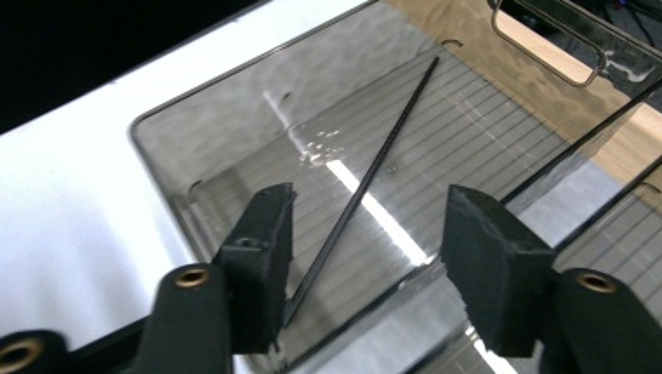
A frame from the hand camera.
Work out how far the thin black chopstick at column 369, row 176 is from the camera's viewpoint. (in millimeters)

266

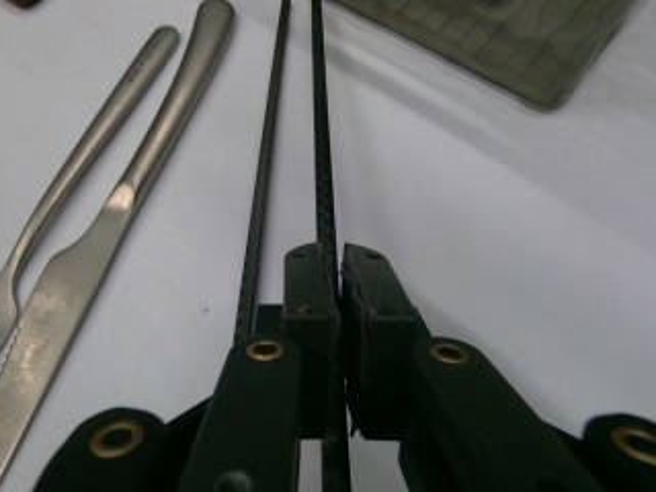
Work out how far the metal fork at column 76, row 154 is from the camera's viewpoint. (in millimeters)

165

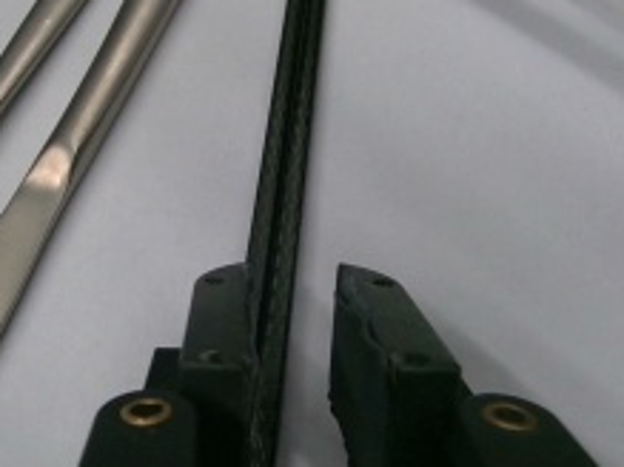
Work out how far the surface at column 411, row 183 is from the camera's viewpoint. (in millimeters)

139

